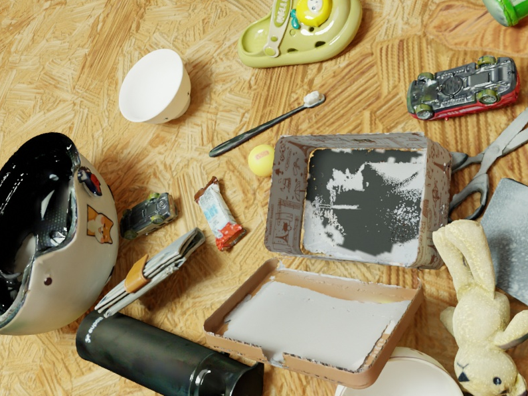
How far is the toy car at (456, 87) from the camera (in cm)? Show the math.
Endpoints: (406, 100), (517, 76)
Actual span ≈ 12.1 cm
Apparent span = √((517 - 406)² + (100 - 76)²) = 114 px
Focal length ≈ 610 px
Depth = focal length × actual span / apparent span = 610 × 12.1 / 114 = 64.7 cm
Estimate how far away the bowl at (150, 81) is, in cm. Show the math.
Endpoints: (156, 49), (156, 123)
Actual span ≈ 10.9 cm
Apparent span = 123 - 49 = 74 px
Depth = focal length × actual span / apparent span = 610 × 10.9 / 74 = 89.9 cm
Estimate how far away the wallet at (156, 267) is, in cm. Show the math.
Endpoints: (95, 310), (203, 233)
Actual span ≈ 16.3 cm
Apparent span = √((203 - 95)² + (310 - 233)²) = 133 px
Depth = focal length × actual span / apparent span = 610 × 16.3 / 133 = 74.8 cm
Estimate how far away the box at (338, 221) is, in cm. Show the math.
Endpoints: (395, 132), (298, 372)
Actual span ≈ 25.6 cm
Apparent span = √((395 - 298)² + (372 - 132)²) = 259 px
Depth = focal length × actual span / apparent span = 610 × 25.6 / 259 = 60.3 cm
